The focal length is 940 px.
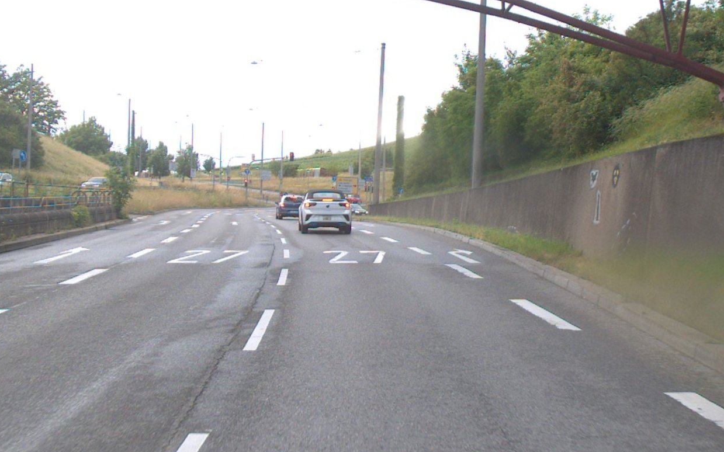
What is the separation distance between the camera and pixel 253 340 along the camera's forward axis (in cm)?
960

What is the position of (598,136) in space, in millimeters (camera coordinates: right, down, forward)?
(7255, -2617, 28577)

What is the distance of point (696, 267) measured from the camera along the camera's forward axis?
13140mm

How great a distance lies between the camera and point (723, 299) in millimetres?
10414

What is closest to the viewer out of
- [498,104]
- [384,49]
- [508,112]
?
[508,112]

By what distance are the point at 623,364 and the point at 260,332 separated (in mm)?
3803

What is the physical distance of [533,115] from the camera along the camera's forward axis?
1280 inches

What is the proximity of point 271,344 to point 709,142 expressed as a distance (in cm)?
735

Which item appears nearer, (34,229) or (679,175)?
(679,175)

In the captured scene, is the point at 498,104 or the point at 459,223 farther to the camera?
the point at 498,104

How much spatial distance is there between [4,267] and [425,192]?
114 ft

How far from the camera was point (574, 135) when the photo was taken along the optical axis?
27.5m

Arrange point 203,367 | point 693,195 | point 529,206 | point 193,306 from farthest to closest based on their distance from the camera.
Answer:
1. point 529,206
2. point 693,195
3. point 193,306
4. point 203,367

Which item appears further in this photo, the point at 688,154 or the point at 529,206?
the point at 529,206

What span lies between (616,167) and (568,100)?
9598 mm

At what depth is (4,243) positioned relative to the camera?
74.4 feet

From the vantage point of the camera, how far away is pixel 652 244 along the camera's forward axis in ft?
50.5

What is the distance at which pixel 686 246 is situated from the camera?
13.7 m

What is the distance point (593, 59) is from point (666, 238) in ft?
53.8

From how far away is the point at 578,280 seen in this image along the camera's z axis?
46.5ft

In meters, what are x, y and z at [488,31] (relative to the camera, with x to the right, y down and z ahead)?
(4.98, -7.33, 36.83)

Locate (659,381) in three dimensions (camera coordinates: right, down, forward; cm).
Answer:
(236, 118, 747)

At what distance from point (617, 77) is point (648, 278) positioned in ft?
54.4
